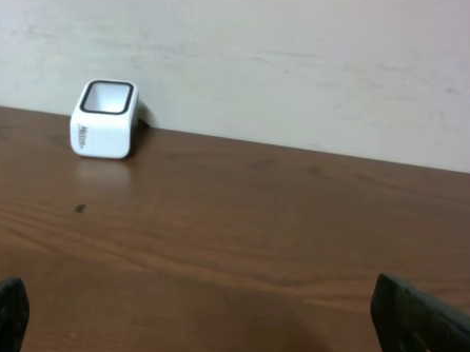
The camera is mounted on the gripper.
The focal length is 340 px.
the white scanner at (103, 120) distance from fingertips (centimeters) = 42.8
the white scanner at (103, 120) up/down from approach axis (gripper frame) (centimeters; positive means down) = 5.1
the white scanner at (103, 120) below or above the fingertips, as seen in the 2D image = above
